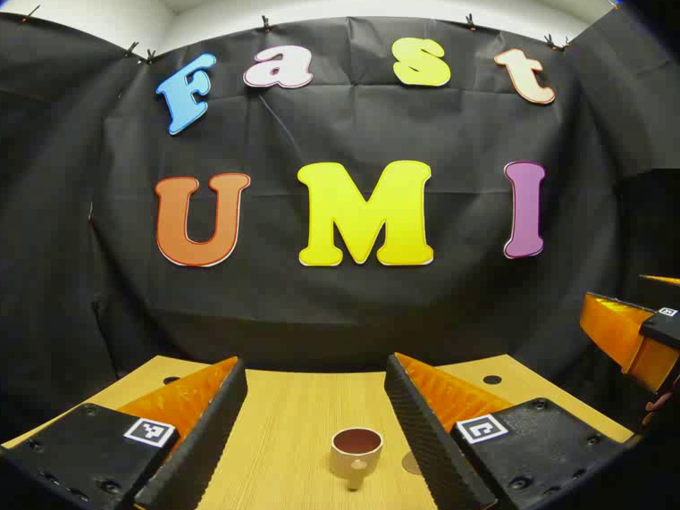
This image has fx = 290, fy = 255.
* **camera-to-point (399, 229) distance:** 71.5 centimetres
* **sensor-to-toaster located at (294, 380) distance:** not in view
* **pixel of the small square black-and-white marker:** (149, 431)
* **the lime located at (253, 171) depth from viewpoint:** lime not visible
